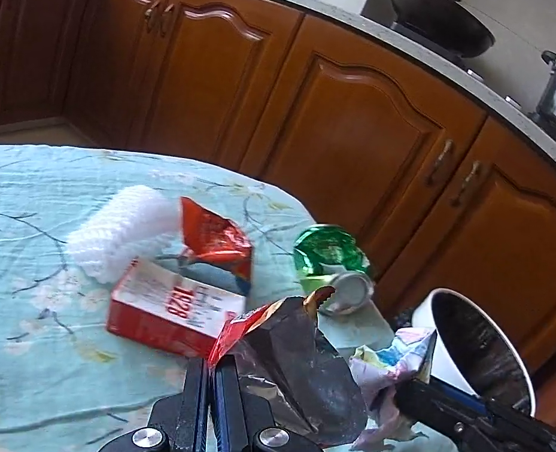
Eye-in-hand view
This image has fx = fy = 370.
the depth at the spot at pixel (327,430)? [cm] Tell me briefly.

Measured from the camera, the spot at pixel (327,430) is 13.7 centimeters away.

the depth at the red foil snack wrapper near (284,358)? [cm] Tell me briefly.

Measured from the camera, the red foil snack wrapper near (284,358) is 13.3 centimeters away.

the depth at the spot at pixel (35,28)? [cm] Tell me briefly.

Measured from the camera, the spot at pixel (35,28) is 96.8 centimeters away.

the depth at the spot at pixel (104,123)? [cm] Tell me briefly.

Measured from the camera, the spot at pixel (104,123) is 118.1 centimeters away.

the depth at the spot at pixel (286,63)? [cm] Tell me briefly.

Measured from the camera, the spot at pixel (286,63) is 80.3 centimeters away.

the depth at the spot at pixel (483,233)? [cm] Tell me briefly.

Measured from the camera, the spot at pixel (483,233) is 67.7 centimeters away.

